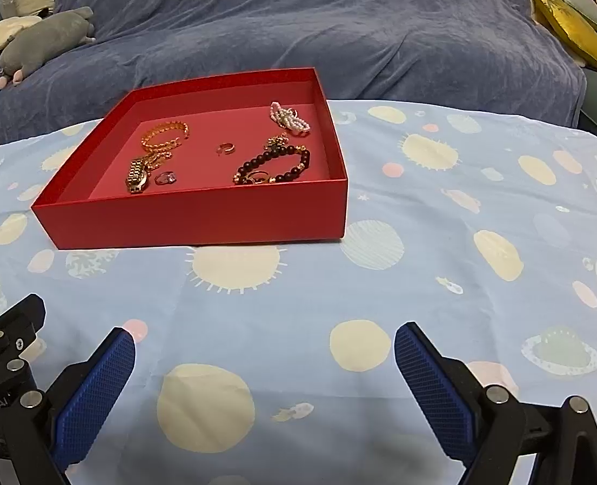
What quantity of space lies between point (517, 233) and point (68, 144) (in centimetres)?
52.6

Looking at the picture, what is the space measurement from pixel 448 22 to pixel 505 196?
887 millimetres

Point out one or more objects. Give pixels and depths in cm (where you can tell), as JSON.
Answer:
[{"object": "shallow red box", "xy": [197, 216], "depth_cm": 21.0}, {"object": "watch", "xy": [138, 176], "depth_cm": 27.3}, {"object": "bead bracelet", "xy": [273, 167]}]

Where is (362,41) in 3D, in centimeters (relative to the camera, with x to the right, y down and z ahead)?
(17.4, -49.7, 71.6)

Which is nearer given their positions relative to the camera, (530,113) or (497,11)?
(530,113)

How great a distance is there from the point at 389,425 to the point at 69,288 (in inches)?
9.02

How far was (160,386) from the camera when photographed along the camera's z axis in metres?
0.158

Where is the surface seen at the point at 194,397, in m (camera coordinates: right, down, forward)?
(-0.053, 0.082, 0.156)

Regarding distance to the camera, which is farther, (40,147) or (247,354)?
(40,147)

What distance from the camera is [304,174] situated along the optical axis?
0.283 meters

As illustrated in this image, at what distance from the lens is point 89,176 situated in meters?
0.278

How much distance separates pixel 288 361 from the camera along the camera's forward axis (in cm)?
17.2

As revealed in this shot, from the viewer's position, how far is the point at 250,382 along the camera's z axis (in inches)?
6.44

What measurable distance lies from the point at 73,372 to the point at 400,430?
0.146 m

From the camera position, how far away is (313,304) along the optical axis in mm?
198

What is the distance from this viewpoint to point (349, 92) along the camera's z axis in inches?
29.83

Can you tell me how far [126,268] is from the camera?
0.217m

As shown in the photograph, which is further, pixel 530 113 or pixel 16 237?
pixel 530 113
